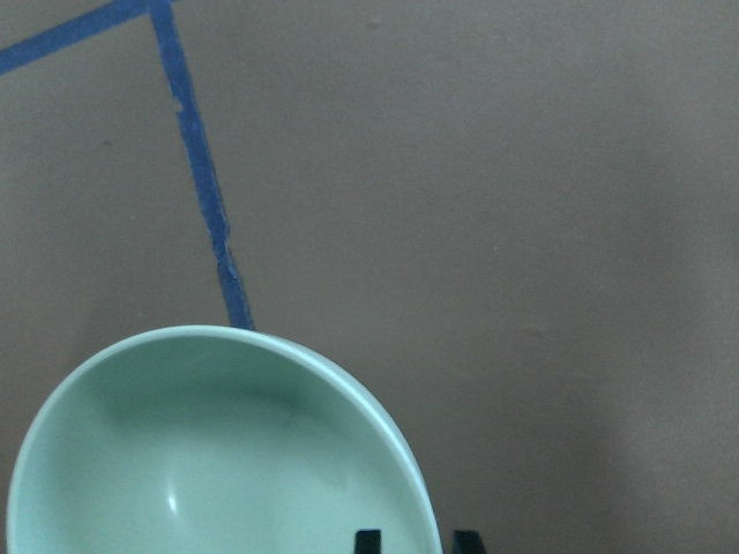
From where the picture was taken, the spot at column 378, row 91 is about 0.200 m away.
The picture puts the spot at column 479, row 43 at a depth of 0.192 m.
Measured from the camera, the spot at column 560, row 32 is 0.187 m away.
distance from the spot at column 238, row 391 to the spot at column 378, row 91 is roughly 0.123 m
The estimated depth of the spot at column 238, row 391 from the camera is 0.196 m.
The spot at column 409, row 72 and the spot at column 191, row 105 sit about 0.088 m from each other.
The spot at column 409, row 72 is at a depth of 0.197 m.
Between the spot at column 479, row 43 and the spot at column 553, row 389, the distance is 0.127 m.
